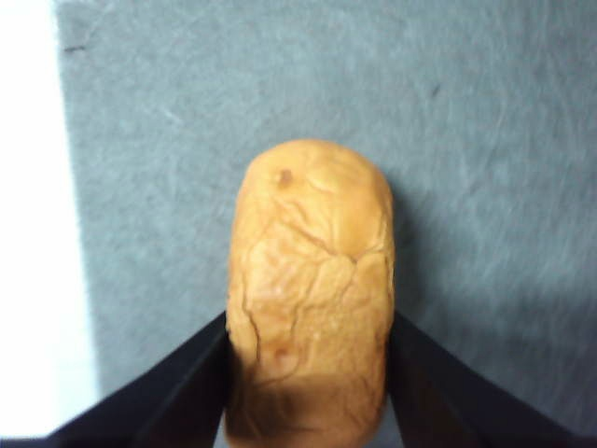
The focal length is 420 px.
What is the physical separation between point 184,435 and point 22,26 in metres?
0.18

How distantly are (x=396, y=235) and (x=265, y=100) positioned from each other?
7.1 cm

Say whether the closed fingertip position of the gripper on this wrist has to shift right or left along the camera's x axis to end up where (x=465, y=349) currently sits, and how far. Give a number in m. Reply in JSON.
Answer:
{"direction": "right", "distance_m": 0.053}

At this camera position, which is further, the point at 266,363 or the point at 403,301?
the point at 403,301

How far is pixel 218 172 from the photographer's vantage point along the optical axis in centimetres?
16.0

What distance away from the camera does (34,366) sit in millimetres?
158

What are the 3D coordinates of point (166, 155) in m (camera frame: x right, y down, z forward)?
(-0.054, -0.026, 0.163)

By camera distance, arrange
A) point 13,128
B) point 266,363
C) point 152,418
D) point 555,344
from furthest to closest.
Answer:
point 13,128 → point 555,344 → point 266,363 → point 152,418

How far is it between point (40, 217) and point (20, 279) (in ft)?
0.08

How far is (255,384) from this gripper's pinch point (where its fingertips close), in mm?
29

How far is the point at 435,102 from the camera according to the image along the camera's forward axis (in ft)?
0.51

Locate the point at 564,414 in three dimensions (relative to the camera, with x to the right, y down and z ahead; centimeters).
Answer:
(8.5, 6.3, 13.8)

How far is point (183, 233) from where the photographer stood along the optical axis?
0.16 m

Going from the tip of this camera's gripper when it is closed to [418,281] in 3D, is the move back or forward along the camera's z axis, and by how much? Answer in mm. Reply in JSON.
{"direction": "forward", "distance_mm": 25}

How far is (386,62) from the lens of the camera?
6.26 inches

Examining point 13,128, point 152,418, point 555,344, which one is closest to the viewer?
point 152,418

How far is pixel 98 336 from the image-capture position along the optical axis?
0.16 m

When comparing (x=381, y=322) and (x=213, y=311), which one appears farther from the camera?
(x=213, y=311)

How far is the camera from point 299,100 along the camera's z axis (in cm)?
16.0

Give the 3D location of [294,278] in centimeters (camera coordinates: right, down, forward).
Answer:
(-0.3, 1.3, 9.9)

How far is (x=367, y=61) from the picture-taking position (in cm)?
16.0

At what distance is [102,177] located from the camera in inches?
6.47

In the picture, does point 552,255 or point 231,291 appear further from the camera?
point 552,255

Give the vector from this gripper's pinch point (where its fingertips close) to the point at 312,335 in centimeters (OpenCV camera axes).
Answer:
(0.1, -0.3, -2.5)

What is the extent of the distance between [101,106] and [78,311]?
0.262ft

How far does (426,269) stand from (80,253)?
0.13 metres
